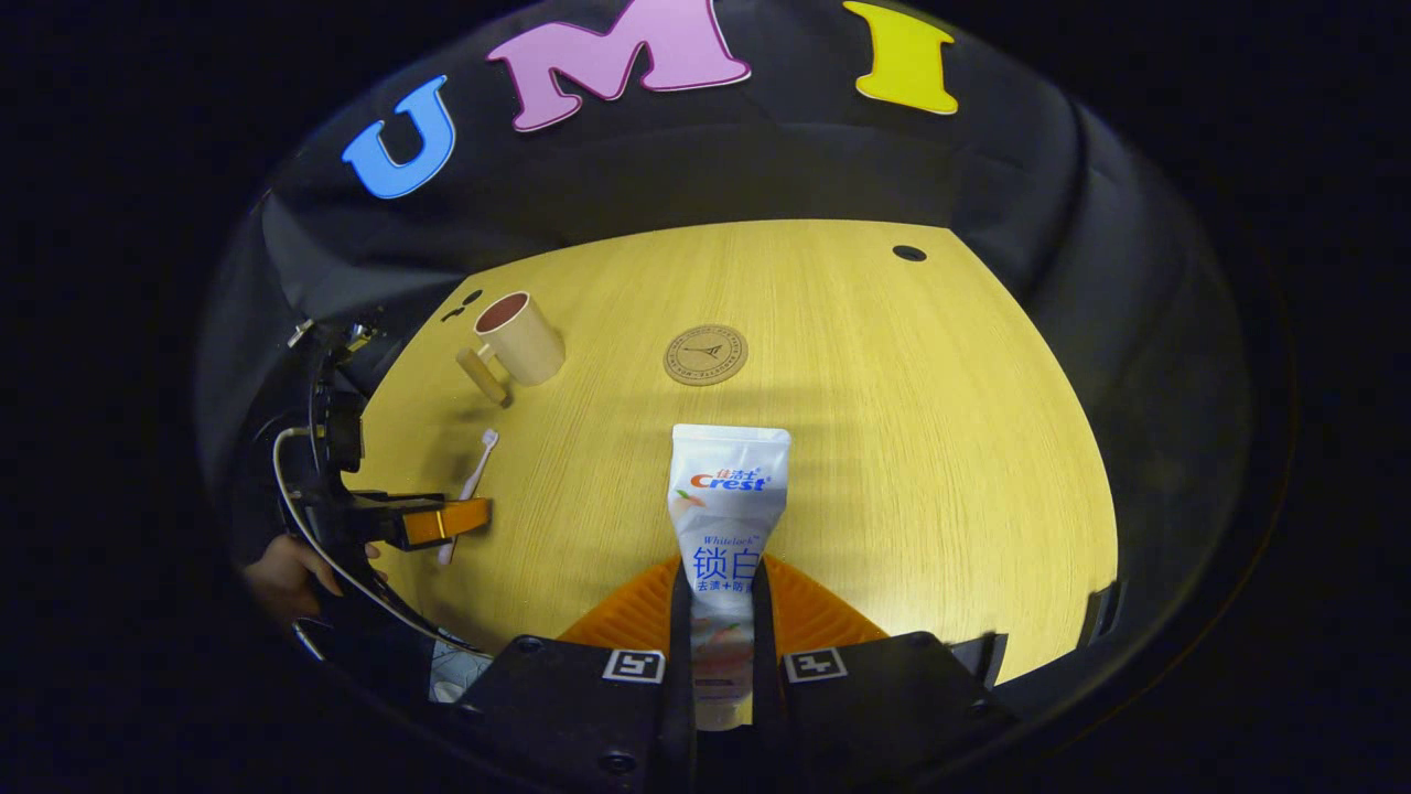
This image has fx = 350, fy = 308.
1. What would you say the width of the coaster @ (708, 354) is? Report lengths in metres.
Around 0.092 metres across.
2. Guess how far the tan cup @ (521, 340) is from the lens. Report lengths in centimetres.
Looks like 34.9 centimetres.
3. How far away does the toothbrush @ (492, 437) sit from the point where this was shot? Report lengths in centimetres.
35.1 centimetres, roughly.
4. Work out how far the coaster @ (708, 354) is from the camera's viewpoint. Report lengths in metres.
I'd estimate 0.382 metres.
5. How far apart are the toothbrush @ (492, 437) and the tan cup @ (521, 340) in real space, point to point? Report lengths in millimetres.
They're about 130 millimetres apart.
